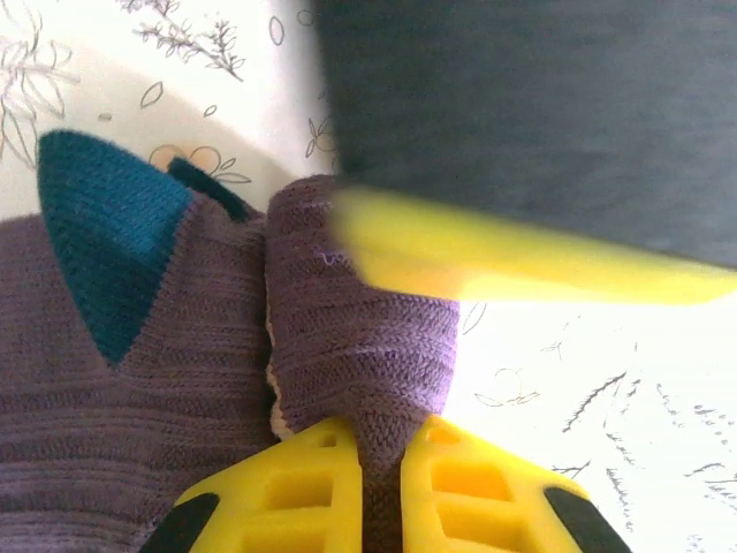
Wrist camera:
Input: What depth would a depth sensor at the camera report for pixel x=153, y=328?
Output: 3.8 inches.
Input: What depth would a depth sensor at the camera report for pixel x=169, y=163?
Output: 5.0 inches.
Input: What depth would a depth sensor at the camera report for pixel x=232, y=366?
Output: 3.8 inches.
